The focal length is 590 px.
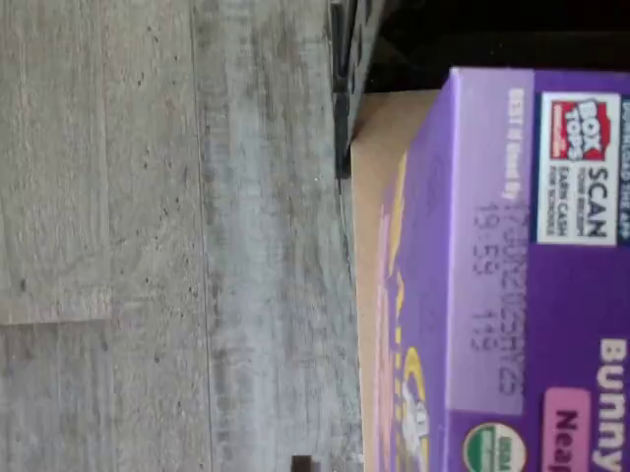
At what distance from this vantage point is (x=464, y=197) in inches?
4.13

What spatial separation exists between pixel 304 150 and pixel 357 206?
8.9 cm

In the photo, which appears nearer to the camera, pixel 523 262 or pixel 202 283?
pixel 523 262

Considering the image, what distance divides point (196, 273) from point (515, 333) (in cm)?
28.7

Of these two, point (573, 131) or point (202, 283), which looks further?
point (202, 283)

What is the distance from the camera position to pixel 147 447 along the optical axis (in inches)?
14.24

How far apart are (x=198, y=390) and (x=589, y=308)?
301mm

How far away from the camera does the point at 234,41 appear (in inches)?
14.79

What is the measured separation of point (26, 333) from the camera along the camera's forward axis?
1.192 feet

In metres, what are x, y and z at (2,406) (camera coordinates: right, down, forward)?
(-0.194, 0.097, 0.361)

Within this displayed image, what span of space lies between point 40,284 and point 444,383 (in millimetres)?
322

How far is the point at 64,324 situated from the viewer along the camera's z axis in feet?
1.194

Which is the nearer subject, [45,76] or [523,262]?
[523,262]

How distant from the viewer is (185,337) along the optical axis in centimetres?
36.6

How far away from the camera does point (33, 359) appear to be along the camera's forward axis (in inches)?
14.27

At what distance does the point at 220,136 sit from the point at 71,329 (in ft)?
0.490

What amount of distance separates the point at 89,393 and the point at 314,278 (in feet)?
0.502

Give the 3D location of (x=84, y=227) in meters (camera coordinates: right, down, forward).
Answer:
(-0.147, -0.012, 0.367)

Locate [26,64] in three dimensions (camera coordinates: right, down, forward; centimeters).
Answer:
(-18.5, -11.3, 37.1)

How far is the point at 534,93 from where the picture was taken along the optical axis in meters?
0.102

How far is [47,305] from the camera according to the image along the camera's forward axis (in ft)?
1.195
